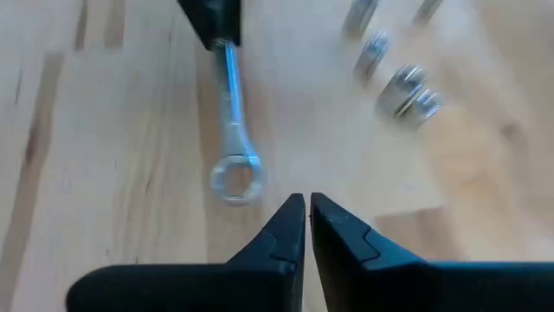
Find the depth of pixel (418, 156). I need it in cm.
16.9 centimetres
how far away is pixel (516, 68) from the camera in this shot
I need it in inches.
8.3 inches
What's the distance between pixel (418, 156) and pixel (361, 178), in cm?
4.1 centimetres
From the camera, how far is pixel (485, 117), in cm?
18.8 centimetres
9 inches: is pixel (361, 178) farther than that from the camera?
no
